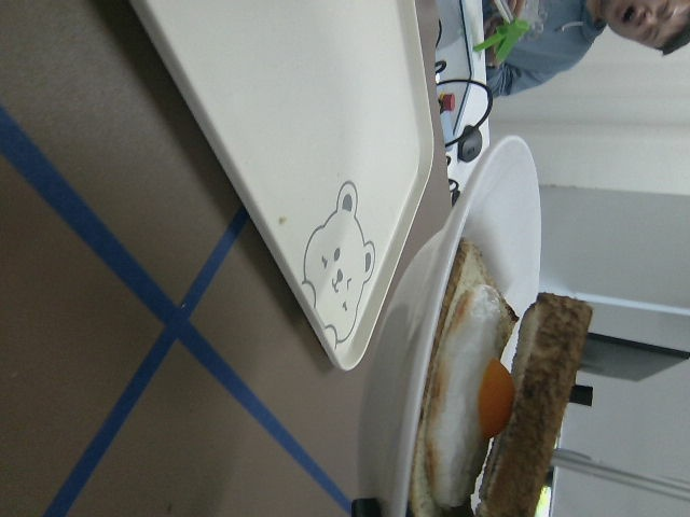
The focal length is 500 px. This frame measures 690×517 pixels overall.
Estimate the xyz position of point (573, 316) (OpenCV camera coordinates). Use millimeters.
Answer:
(75, 18, 164)

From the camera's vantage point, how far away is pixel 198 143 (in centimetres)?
23.0

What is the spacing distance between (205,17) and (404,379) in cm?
17.8

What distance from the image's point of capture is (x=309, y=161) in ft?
1.054

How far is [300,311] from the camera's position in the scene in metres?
0.341

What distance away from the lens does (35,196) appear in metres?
0.164

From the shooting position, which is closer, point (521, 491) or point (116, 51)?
point (521, 491)

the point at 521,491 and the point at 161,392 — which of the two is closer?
the point at 521,491

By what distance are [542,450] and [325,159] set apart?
0.781 feet

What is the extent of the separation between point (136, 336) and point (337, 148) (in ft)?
0.655

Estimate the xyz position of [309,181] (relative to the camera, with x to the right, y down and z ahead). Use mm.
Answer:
(-23, -52, 325)

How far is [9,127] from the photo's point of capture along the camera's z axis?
154 mm

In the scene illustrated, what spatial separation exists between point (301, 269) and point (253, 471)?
12.9 cm

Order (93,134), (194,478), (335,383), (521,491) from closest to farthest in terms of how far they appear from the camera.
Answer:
1. (521,491)
2. (93,134)
3. (194,478)
4. (335,383)

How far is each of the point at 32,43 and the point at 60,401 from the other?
0.122m

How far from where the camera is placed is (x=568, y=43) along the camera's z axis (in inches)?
60.96

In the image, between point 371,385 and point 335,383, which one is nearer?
point 371,385

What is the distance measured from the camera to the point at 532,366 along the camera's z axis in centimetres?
16.0

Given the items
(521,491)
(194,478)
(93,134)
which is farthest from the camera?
(194,478)

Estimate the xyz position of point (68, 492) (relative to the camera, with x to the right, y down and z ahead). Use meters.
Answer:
(-0.105, 0.088, 0.189)

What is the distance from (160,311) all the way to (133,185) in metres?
0.057

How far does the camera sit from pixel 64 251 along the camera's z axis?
0.176m

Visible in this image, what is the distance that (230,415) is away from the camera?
0.281 metres
